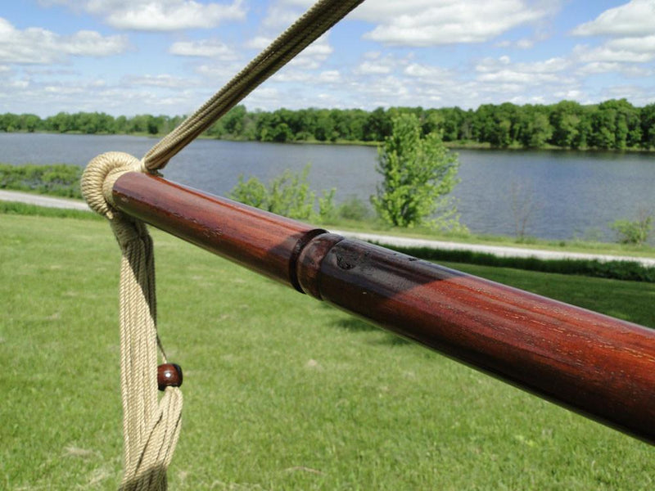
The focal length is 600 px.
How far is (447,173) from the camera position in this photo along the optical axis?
34.3m

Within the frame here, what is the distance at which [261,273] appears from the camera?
96 centimetres

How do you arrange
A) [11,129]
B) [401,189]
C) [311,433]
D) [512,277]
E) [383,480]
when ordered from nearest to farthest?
[383,480]
[311,433]
[512,277]
[401,189]
[11,129]

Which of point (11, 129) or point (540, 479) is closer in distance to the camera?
point (540, 479)

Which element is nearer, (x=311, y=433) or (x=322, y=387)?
(x=311, y=433)

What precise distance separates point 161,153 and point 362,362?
170 inches

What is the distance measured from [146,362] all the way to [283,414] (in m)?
2.97

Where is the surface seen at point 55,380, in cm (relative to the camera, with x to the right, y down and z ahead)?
(-204, 101, 448)

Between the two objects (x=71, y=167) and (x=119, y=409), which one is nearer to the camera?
(x=119, y=409)

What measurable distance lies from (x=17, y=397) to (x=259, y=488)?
2.02 meters

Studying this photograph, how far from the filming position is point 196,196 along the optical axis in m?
1.09

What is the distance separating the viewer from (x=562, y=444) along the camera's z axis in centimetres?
369

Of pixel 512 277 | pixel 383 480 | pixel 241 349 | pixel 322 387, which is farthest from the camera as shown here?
pixel 512 277

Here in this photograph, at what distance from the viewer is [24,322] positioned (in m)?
5.84

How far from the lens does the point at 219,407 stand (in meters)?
4.18

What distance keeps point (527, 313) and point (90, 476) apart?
318cm

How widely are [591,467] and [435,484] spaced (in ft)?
3.08

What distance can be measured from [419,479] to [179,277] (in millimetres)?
5991

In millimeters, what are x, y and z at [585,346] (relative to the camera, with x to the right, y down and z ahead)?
(249, 98, 576)

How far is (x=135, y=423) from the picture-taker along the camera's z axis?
4.05 ft

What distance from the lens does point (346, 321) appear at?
6.79 meters

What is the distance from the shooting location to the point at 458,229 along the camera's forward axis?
102ft

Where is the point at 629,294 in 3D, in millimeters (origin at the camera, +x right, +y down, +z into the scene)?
(4825, 779, 9555)
